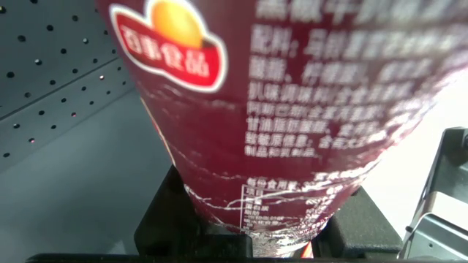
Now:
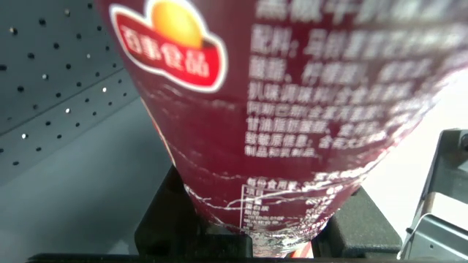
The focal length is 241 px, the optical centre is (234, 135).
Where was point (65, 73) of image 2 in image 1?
[60, 58]
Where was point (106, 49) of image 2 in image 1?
[104, 33]
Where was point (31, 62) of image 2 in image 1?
[22, 45]
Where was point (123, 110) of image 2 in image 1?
[121, 100]
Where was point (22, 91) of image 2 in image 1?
[12, 78]
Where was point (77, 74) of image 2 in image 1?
[73, 59]
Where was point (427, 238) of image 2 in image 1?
[427, 237]
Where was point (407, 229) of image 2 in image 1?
[407, 228]
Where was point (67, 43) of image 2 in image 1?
[62, 26]
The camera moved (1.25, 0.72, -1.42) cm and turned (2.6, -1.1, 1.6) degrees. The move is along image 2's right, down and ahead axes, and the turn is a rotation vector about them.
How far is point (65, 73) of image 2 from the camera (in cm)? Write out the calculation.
In image 1: (60, 58)
Lens distortion: small
Without the rotation = (60, 58) rotated by (-2.6, 1.1, -1.6) degrees = (67, 75)
Shift in x = 67 - 65 = 2 px, too small to triangulate
Depth ~ 26.9 cm
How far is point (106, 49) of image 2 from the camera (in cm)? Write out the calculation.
In image 1: (104, 33)
Lens distortion: small
Without the rotation = (104, 33) rotated by (-2.6, 1.1, -1.6) degrees = (110, 50)
Shift in x = 110 - 106 = 4 px, too small to triangulate
Depth ~ 29.9 cm
